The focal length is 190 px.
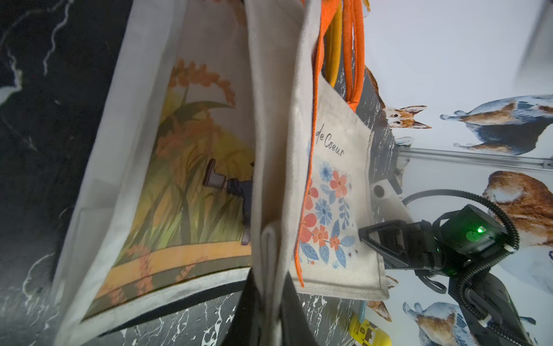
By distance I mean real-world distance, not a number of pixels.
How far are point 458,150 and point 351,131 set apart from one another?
68.7 centimetres

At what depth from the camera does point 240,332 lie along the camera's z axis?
0.059 meters

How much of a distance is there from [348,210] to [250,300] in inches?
10.17

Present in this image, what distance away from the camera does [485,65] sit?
38.2 cm

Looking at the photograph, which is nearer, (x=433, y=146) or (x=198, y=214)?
(x=198, y=214)

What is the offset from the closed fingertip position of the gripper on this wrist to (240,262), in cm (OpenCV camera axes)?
(-3.8, 6.0, 15.0)

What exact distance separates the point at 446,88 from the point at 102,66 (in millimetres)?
650

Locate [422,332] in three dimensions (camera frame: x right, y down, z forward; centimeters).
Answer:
(52.2, 52.7, 66.1)

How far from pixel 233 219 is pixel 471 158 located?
0.913m

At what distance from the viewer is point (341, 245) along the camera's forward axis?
27.0 centimetres

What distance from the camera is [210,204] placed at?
20.4cm

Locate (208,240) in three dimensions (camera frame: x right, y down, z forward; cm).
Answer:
(-6.6, 7.2, 20.7)

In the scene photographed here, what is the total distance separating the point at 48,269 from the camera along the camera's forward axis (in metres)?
0.136

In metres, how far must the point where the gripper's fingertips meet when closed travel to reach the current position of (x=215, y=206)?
0.129

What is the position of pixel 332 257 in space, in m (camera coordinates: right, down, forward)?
(0.083, 0.111, 0.258)

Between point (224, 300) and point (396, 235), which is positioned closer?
point (224, 300)

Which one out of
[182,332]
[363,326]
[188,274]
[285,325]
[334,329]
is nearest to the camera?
[285,325]

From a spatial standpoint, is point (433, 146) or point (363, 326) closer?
point (363, 326)

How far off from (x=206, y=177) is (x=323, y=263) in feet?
0.592

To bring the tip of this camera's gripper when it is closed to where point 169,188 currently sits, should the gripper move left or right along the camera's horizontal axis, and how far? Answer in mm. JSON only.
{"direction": "left", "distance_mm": 84}

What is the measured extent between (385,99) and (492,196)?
1.650 feet

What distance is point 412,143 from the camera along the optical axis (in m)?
0.774

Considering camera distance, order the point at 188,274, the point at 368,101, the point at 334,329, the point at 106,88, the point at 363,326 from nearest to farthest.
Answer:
1. the point at 106,88
2. the point at 188,274
3. the point at 368,101
4. the point at 334,329
5. the point at 363,326

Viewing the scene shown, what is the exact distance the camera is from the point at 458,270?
11.76 inches

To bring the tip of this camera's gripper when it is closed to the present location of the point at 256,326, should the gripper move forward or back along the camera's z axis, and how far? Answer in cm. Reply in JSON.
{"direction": "back", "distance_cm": 3.1}

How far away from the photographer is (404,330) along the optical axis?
0.691 meters

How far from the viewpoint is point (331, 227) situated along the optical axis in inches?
10.68
